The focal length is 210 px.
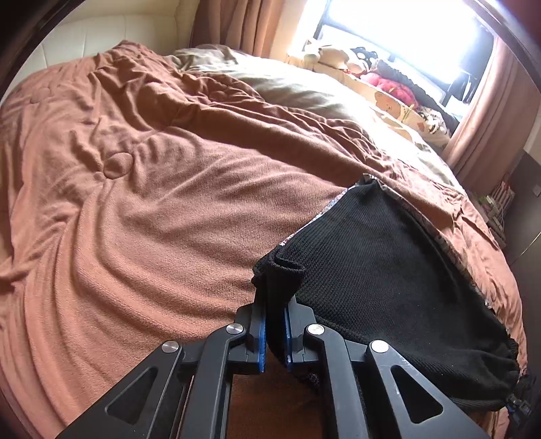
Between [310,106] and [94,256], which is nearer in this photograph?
[94,256]

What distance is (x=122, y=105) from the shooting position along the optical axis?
281 millimetres

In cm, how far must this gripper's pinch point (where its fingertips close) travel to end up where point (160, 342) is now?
10.4

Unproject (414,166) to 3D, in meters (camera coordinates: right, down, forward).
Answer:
(0.472, -0.224, 0.539)

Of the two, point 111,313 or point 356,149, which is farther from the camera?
point 356,149

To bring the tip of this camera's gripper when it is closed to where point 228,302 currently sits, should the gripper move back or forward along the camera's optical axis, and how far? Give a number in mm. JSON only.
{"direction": "forward", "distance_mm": 47}

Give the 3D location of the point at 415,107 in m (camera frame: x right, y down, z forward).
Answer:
(0.973, -0.861, 0.943)

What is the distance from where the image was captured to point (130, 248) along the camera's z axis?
0.18 metres

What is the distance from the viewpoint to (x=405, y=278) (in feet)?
0.64

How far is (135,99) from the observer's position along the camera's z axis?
0.30 m

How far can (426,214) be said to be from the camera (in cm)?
32.3

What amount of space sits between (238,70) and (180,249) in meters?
0.63

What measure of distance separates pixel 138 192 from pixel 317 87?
24.13 inches

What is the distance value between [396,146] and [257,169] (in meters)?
0.66

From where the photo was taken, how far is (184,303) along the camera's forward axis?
0.535 feet

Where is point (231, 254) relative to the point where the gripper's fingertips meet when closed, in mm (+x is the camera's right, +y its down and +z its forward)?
(-40, -15, 75)

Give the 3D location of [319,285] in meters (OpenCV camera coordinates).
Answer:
(0.039, 0.041, 0.162)

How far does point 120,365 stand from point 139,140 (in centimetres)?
31.1

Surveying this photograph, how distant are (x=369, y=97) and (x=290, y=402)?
140.9 cm

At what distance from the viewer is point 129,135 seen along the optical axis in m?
0.26

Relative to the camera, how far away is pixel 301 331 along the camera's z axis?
0.08 m

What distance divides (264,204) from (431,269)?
23.3 cm

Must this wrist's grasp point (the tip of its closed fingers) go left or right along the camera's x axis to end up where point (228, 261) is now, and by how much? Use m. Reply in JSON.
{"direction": "left", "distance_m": 0.042}

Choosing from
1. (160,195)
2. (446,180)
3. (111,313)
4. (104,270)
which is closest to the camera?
(111,313)

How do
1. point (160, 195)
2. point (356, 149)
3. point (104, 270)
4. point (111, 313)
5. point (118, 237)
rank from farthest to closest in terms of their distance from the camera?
point (356, 149) > point (160, 195) > point (118, 237) > point (104, 270) > point (111, 313)

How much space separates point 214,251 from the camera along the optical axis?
0.667 ft

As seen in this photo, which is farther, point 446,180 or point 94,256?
point 446,180
